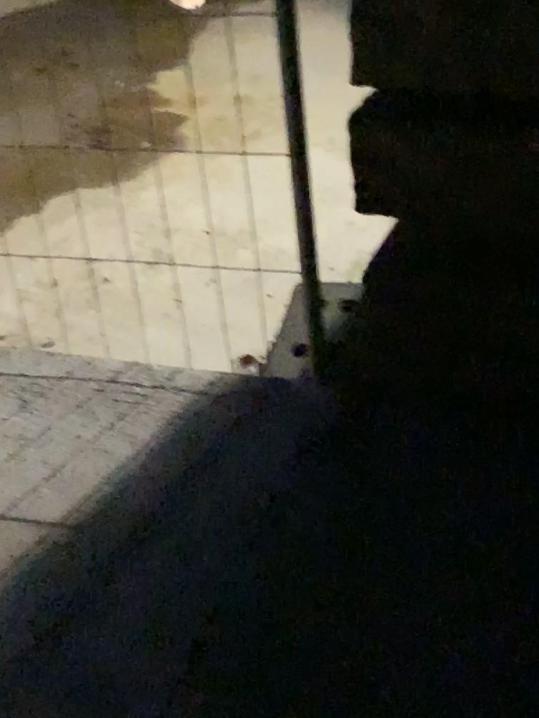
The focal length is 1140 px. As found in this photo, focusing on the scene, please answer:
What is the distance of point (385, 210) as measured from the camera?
2204 mm

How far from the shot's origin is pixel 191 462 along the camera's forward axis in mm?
2261

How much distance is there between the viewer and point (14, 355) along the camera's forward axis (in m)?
2.70

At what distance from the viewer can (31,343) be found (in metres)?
3.11

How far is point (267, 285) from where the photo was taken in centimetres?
347

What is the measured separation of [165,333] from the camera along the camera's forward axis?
3.22 meters

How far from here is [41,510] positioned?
2.19 m

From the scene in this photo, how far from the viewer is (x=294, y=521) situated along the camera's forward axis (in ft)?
6.87

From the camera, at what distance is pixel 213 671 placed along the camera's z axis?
1.83 metres

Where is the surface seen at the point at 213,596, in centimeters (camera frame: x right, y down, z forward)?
(-10, 40, 196)
